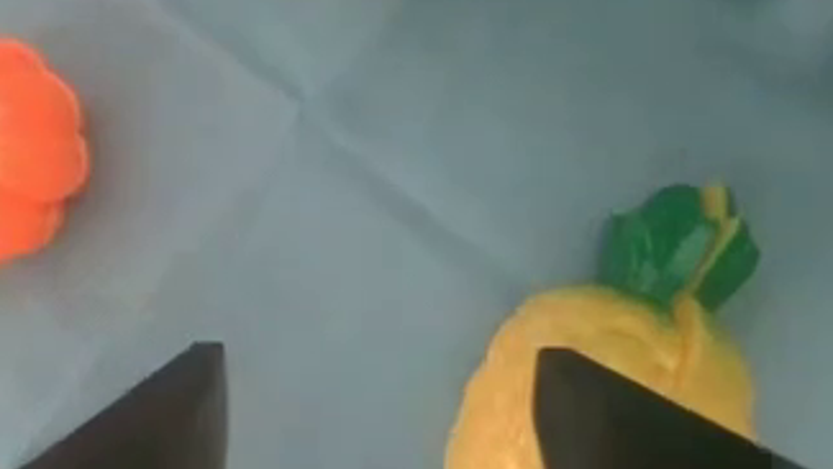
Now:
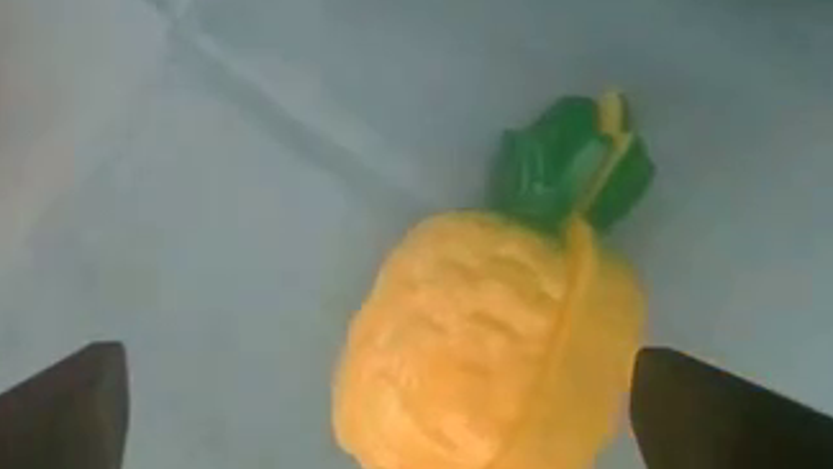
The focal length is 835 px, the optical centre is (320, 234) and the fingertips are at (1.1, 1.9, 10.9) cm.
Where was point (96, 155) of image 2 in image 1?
[222, 223]
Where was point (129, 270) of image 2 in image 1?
[246, 332]
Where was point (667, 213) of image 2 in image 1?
[768, 300]
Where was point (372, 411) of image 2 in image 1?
out of view
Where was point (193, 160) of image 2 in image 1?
[312, 233]
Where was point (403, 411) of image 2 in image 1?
out of view
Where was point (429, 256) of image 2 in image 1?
[542, 327]
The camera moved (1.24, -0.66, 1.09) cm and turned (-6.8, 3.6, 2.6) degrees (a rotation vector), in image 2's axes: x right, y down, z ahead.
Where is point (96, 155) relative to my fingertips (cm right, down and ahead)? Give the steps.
In image 1: (222, 223)
Lens distortion: small
Without the rotation = (222, 223) rotated by (6.8, -3.6, -2.6) degrees = (165, 128)
Disparity in x = 165 − 96 = 69 px
Pixels from centre = 165 − 320 = -155 px
Depth = (focal length × move right − pixels from centre × move ahead) / disparity = (835 × 1.24 − (-155) × 1.09) / 69 = (1035.4 − (-168.95)) / 69 = 1204.35 / 69 = 17.5 cm
Right of the camera = (x − centre x) × depth / focal length = (96 − 320) × 17.5 / 835 = -4.7 cm
Down from the camera = (y − centre y) × depth / focal length = (155 − 234) × 17.5 / 835 = -1.7 cm
From the fingertips = (right, down, depth) − fingertips = (-4.7, -1.7, 17.5) − (1.1, 1.9, 10.9) = (-5.8, -3.6, 6.6) cm
Would the fingertips close on that exact spot? no
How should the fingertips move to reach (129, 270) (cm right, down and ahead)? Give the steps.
In image 1: (246, 332)
Lens distortion: small
Without the rotation = (246, 332) rotated by (6.8, -3.6, -2.6) degrees = (196, 237)
Disparity in x = 196 − 129 = 67 px
Pixels from centre = 196 − 320 = -124 px
Depth = (focal length × move right − pixels from centre × move ahead) / disparity = (835 × 1.24 − (-124) × 1.09) / 67 = (1035.4 − (-135.16)) / 67 = 1170.56 / 67 = 17.5 cm
Right of the camera = (x − centre x) × depth / focal length = (129 − 320) × 17.5 / 835 = -4.0 cm
Down from the camera = (y − centre y) × depth / focal length = (270 − 234) × 17.5 / 835 = 0.8 cm
From the fingertips = (right, down, depth) − fingertips = (-4.0, 0.8, 17.5) − (1.1, 1.9, 10.9) = (-5.1, -1.1, 6.6) cm
Would the fingertips close on that exact spot? no
